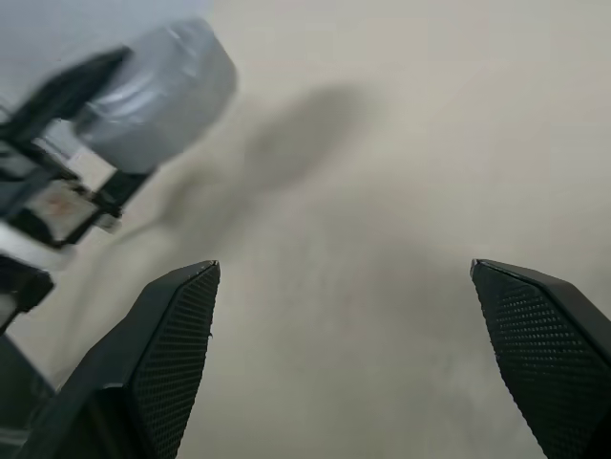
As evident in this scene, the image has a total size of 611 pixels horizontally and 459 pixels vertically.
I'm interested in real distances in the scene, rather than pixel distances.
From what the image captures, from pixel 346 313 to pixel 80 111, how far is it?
0.151 metres

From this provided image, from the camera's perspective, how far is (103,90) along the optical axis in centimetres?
16.7

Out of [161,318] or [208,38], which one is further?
[208,38]

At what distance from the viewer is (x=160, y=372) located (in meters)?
0.064

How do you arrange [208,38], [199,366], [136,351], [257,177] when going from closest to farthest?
[136,351]
[199,366]
[208,38]
[257,177]

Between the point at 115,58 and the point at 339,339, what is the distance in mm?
160

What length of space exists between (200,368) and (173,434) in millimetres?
17

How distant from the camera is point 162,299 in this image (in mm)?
72

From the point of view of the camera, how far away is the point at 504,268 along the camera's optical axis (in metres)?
0.088

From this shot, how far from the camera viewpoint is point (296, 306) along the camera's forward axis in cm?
18.2

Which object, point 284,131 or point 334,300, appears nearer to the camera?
point 334,300

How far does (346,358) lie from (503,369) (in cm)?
7.1

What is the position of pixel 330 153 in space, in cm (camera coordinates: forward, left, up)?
(23.7, -1.9, 4.7)

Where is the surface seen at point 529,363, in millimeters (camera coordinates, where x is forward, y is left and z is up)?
(76, -47, -28)

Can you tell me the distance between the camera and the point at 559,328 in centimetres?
6.8

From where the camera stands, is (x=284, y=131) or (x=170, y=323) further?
(x=284, y=131)

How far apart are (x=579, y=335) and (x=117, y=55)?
0.197 m

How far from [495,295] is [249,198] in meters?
0.188

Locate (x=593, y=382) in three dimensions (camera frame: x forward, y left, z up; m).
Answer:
(0.060, -0.047, -0.025)

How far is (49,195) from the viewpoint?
0.174 meters

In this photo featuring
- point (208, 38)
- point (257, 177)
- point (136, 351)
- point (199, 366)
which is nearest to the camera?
point (136, 351)

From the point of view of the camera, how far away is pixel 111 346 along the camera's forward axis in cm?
6.2

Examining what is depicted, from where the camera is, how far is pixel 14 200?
0.533 ft
